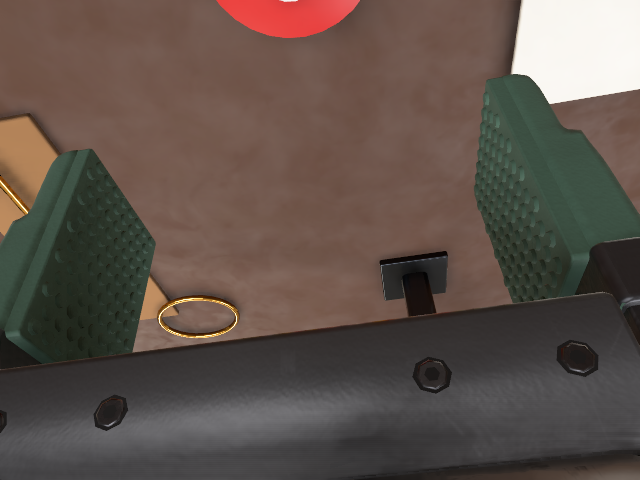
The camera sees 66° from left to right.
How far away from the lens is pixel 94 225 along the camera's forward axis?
115mm

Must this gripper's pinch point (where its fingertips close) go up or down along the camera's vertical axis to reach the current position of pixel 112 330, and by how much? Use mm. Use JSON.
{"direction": "down", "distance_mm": 40}

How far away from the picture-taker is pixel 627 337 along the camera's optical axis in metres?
0.061

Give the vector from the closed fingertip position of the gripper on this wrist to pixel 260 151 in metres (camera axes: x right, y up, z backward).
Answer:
(-0.042, 0.053, -0.262)

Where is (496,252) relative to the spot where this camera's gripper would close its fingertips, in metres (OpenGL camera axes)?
(0.050, -0.021, 0.009)

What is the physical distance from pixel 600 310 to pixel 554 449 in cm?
2.0

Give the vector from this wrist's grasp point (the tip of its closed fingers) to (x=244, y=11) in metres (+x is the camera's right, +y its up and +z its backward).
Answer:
(-0.032, 0.097, -0.117)

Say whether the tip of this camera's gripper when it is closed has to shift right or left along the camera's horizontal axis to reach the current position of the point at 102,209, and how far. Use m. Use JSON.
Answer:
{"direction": "left", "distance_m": 0.047}

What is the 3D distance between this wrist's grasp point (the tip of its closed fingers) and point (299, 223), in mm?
331

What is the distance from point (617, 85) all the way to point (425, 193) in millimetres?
163

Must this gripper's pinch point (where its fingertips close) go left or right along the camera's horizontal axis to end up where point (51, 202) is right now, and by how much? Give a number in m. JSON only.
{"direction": "left", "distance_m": 0.053}

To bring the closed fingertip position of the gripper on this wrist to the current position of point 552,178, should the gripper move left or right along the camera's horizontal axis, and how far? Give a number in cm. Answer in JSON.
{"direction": "right", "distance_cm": 4.8}

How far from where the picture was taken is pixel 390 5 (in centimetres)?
30.8

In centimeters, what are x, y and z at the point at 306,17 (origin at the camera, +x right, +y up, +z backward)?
(-0.7, 11.4, -25.0)

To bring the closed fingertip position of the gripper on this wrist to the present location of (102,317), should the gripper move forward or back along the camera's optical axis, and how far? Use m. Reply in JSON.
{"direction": "back", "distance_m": 0.017}

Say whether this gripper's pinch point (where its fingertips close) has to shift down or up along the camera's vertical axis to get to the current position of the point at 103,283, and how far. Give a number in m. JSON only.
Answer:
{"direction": "down", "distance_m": 0.028}

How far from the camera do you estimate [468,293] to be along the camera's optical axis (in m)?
0.568

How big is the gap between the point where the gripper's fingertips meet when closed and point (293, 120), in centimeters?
25.2

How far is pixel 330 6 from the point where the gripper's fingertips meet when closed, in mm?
154

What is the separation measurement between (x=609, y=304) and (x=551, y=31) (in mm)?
304
